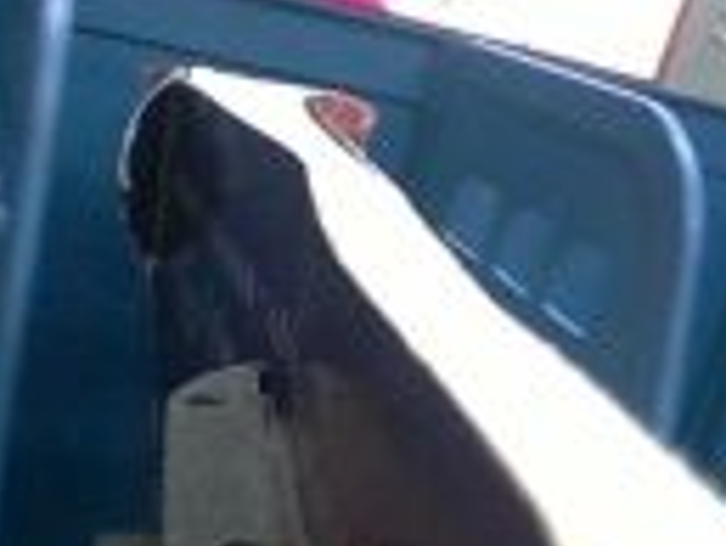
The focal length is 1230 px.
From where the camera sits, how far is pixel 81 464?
230 millimetres

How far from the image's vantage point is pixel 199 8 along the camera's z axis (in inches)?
8.43

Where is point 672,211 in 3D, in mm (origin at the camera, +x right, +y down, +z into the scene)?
(38, -7, 164)

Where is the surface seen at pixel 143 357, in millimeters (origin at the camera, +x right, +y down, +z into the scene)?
(-42, 16, 227)

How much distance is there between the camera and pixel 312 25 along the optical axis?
8.79 inches

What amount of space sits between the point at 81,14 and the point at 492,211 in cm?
7.6

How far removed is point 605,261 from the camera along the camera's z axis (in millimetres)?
178

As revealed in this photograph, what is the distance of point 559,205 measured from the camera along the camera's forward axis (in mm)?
189

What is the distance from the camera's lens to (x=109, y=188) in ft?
0.706

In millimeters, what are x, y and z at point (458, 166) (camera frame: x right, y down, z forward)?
(16, -18, 221)

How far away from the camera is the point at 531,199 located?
0.647 ft

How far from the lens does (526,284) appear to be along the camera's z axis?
0.639ft

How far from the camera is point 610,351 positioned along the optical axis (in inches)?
6.71
